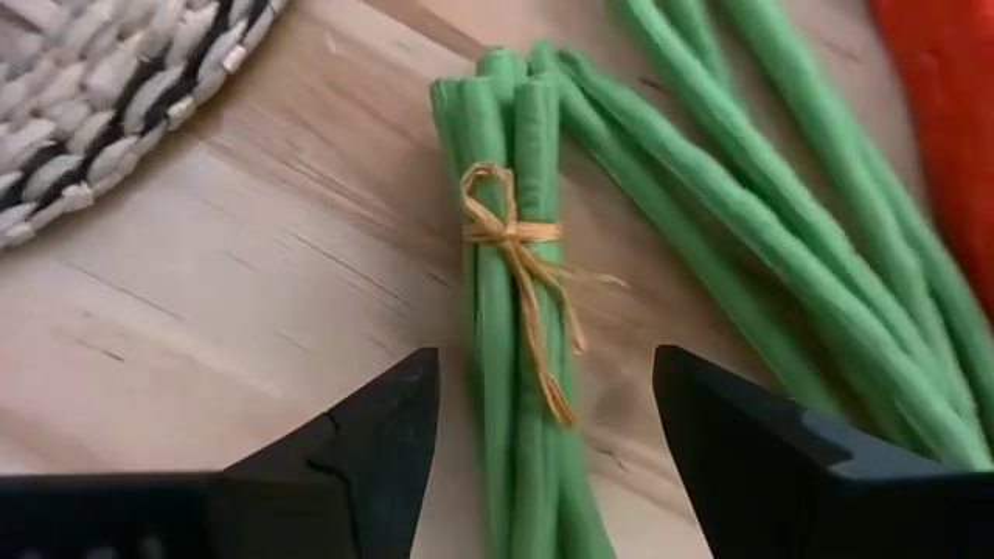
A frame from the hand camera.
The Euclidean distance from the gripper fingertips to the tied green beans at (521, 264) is 3.0cm.
